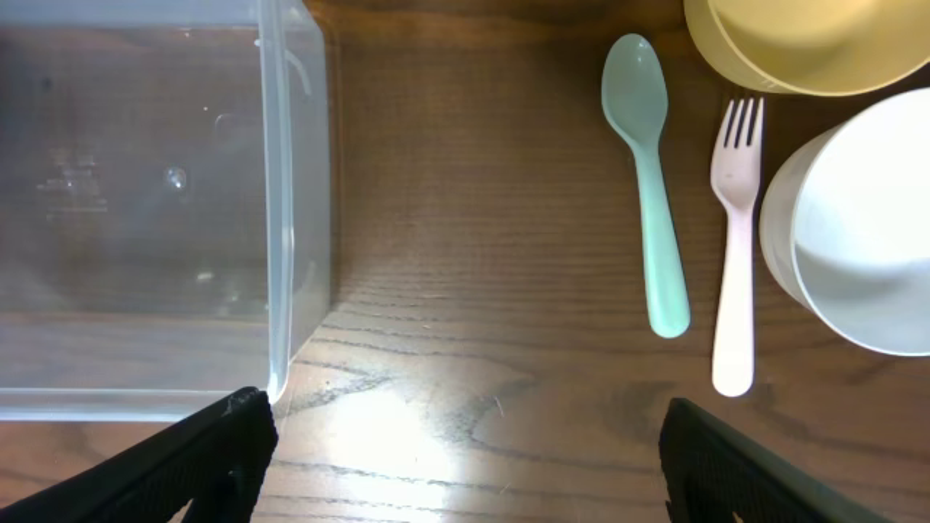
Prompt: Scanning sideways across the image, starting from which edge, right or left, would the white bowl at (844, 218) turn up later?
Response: Left

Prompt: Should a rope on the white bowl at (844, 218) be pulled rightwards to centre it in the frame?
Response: No

